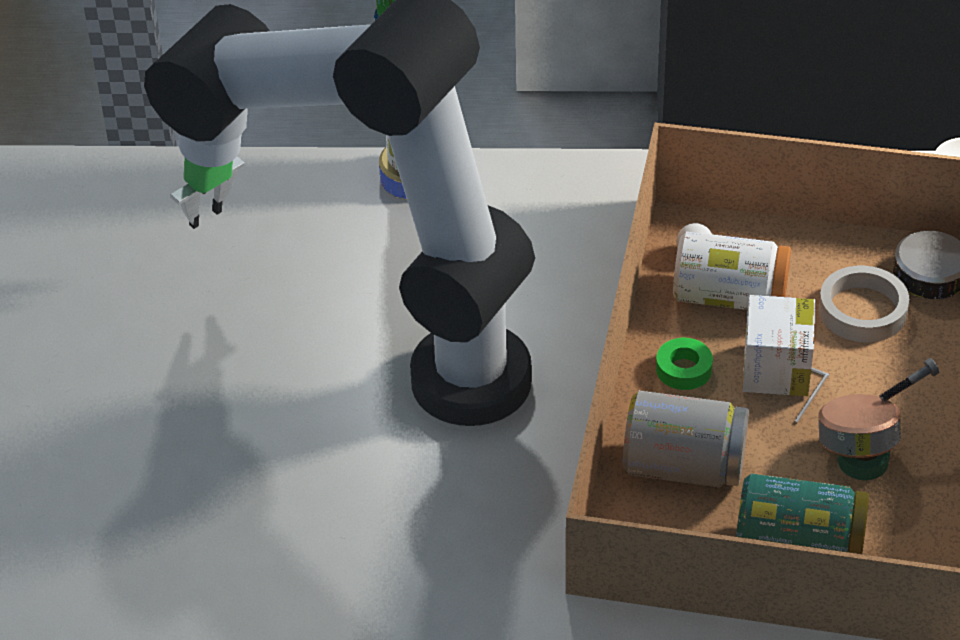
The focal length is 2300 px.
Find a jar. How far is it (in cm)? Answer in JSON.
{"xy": [802, 513], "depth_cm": 228.1}
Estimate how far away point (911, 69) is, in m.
3.913
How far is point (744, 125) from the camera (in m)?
4.015
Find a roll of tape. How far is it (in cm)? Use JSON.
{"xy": [859, 326], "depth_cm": 254.0}
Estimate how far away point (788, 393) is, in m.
2.494
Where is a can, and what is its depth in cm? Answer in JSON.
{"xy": [929, 264], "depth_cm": 259.0}
